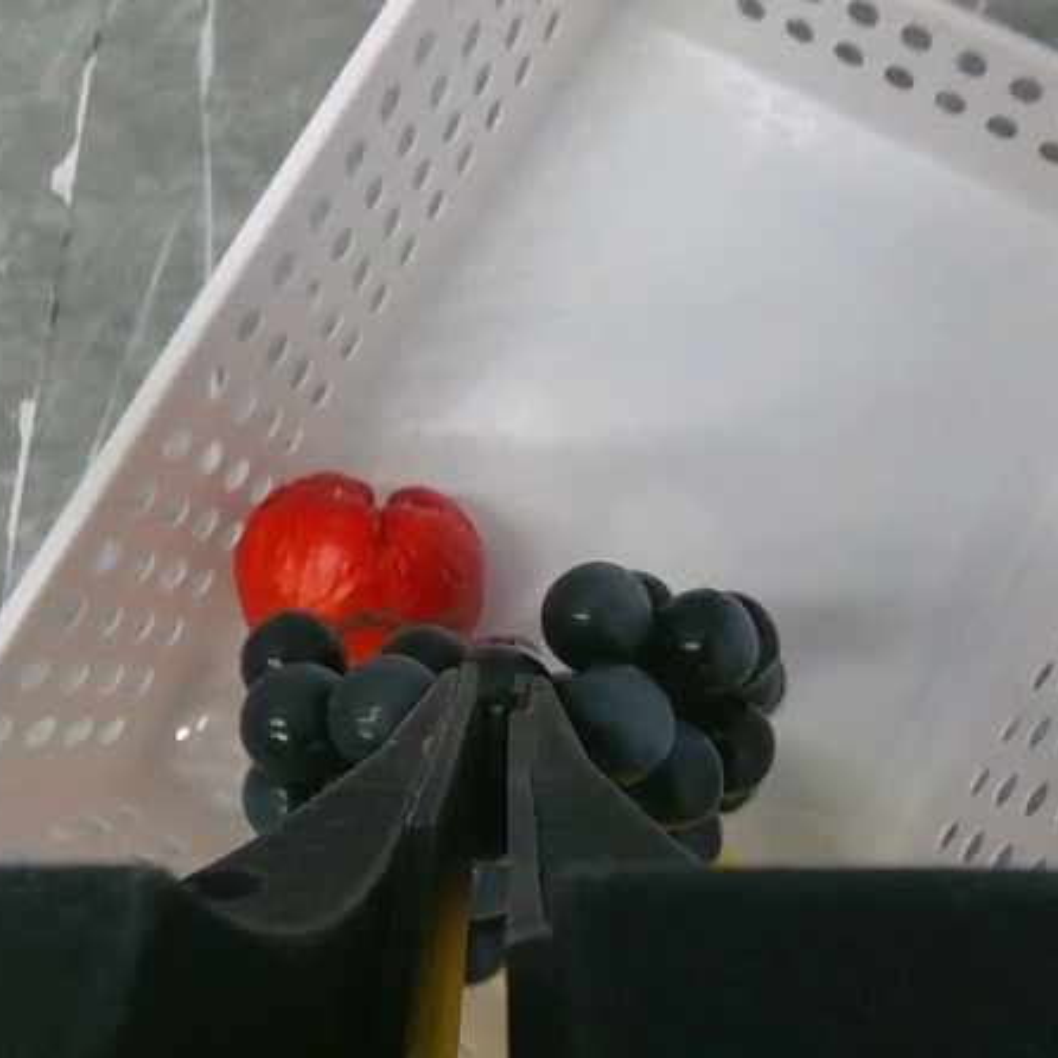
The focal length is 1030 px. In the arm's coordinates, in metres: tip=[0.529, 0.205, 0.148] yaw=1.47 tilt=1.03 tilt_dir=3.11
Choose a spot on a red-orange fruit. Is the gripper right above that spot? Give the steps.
Red-orange fruit: pixel (359, 553)
Going straight down, the gripper lands at: (573, 710)
Offset right in the image ≈ -0.044 m
Offset up in the image ≈ 0.034 m
Image right, in the arm's axes = (cos(yaw), sin(yaw)) = (cos(1.47), sin(1.47)) = (0.101, 0.995)
Image up, in the arm's axes = (-sin(yaw), cos(yaw)) = (-0.995, 0.101)
Move = offset right × image right + offset up × image up = -0.044 × (0.101, 0.995) + 0.034 × (-0.995, 0.101) = (-0.038, -0.040) m
New position = tip + move = (0.529, 0.205) + (-0.038, -0.040) = (0.491, 0.165) m
Length of the move = √((-0.038)² + (-0.040)²) = 0.055 m
Lined up (within 0.02 m)? 0.055 ≥ 0.02, so no
